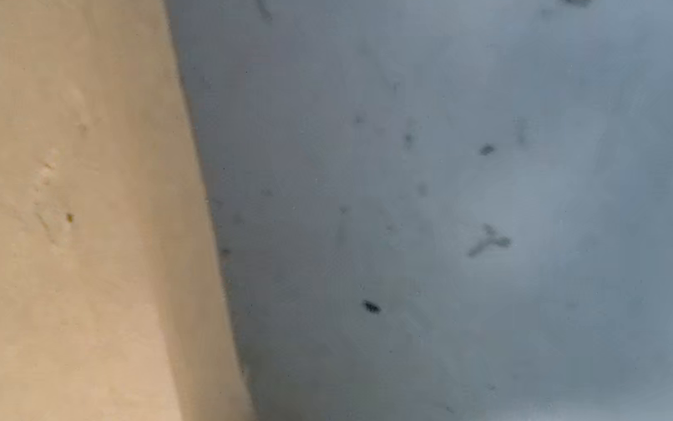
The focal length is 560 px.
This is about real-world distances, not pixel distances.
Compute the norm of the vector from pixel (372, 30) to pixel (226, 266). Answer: Straight line: 1.7in.
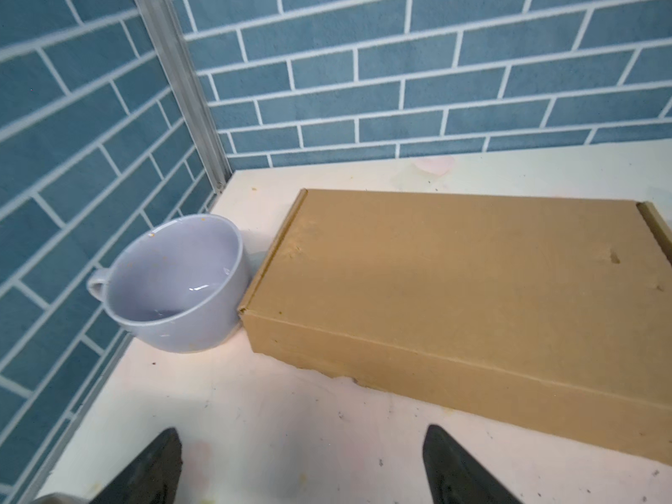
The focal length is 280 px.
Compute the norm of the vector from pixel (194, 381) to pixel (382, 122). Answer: Straight line: 16.4in.
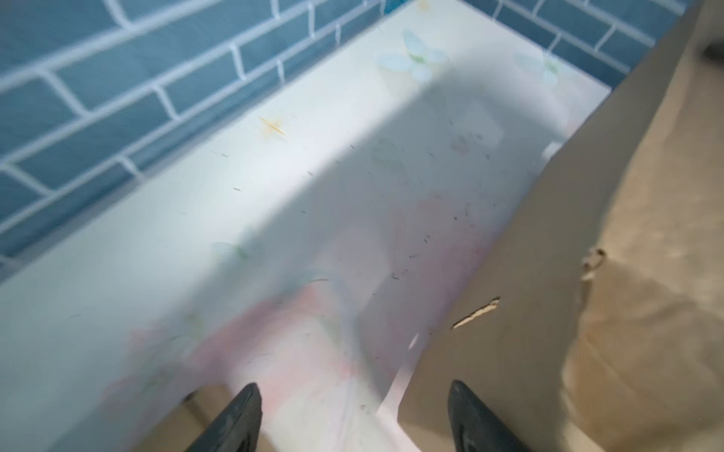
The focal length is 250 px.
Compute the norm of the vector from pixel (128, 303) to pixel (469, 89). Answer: Straight line: 18.8in.
